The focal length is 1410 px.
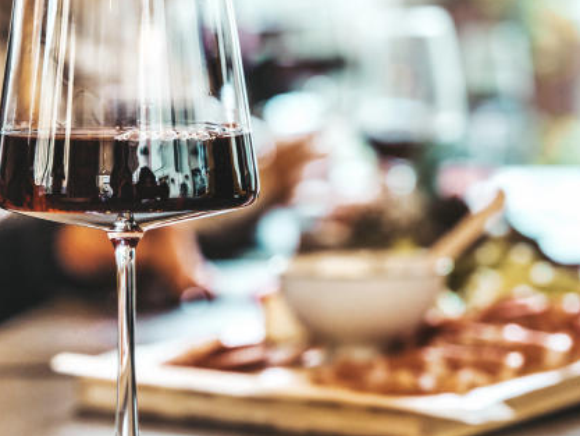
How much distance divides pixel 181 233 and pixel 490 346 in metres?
0.53

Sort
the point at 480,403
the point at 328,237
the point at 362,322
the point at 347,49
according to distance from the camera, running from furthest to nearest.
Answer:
1. the point at 347,49
2. the point at 328,237
3. the point at 362,322
4. the point at 480,403

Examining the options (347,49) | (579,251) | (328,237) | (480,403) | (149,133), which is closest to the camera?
(149,133)

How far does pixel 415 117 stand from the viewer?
6.23 ft

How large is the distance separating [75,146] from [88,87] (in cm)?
3

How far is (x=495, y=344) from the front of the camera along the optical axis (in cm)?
119

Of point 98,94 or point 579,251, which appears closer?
point 98,94

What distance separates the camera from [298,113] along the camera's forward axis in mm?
4240

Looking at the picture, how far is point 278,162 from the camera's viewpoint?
6.96ft

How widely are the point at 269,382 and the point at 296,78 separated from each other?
4.50ft

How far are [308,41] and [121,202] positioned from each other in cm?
165

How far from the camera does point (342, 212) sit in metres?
1.50

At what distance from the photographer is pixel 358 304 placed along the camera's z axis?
119 cm

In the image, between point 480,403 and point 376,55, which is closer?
point 480,403

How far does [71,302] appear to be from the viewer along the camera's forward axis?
168 centimetres

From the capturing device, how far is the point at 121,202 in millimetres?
726

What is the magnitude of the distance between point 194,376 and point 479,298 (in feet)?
1.45

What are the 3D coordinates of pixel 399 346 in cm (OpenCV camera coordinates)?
(10, 11, 123)

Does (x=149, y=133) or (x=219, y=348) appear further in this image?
(x=219, y=348)

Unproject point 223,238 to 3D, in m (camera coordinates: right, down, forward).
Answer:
(-0.10, 0.03, 2.04)

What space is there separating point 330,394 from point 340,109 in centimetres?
108

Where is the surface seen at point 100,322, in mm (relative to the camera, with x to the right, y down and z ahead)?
(-203, 112, 1543)

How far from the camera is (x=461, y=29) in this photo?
659cm
